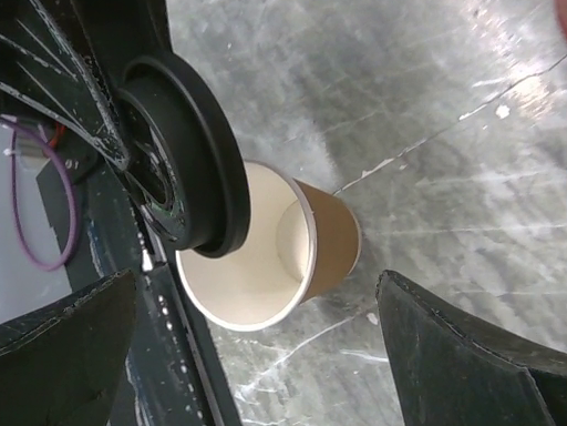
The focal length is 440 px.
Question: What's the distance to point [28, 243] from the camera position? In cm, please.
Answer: Roughly 49.3 centimetres.

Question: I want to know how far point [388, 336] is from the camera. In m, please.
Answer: That's 0.140 metres.

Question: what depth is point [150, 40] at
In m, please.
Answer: Close to 0.176 metres.

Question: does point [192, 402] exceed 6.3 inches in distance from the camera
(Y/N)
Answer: Y

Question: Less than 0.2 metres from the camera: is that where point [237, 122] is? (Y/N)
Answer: N

